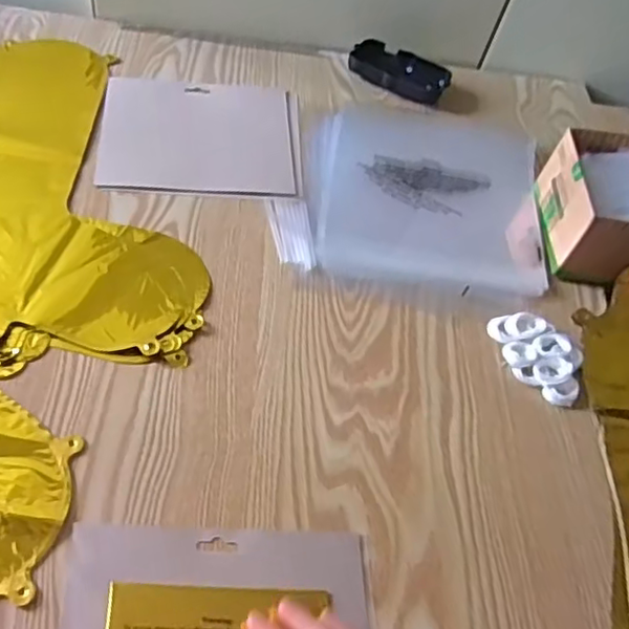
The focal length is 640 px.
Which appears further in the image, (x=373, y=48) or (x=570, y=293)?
(x=373, y=48)

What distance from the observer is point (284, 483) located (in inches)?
17.74

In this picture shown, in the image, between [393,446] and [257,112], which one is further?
[257,112]

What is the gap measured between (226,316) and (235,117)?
10.54 inches

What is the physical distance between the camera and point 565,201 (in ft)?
2.055

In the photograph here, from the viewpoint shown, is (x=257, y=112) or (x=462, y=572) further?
(x=257, y=112)

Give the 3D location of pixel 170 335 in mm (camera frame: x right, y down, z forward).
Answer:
(-117, 18, 504)

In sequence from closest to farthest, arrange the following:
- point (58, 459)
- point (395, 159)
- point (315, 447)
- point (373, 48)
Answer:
point (58, 459), point (315, 447), point (395, 159), point (373, 48)

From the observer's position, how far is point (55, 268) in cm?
52.4

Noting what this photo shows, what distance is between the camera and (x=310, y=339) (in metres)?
0.537

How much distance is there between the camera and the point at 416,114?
0.765 m

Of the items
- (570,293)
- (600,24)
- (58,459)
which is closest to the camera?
(58,459)

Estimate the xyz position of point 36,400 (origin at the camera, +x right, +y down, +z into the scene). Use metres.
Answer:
(-0.210, 0.065, 0.450)

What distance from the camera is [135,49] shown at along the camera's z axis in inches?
29.21

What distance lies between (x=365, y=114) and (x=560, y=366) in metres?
0.348

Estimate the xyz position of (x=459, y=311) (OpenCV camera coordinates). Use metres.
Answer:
(0.121, 0.000, 0.585)

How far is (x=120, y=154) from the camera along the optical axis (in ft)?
2.063

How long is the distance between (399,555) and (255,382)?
16.4cm

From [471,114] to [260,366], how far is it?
0.430 metres

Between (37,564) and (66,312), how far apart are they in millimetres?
205

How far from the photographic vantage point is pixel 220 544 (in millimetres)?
412

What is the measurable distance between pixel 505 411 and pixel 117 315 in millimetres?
318

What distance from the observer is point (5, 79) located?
673 mm
